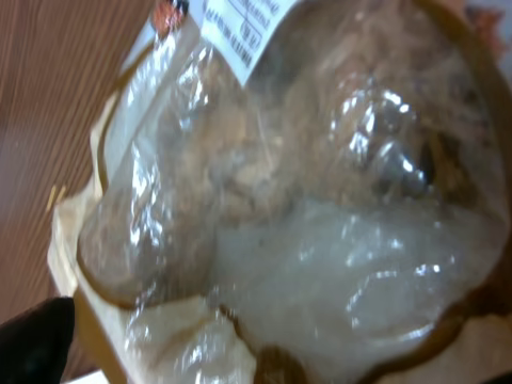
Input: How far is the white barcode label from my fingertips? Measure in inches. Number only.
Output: 3.5
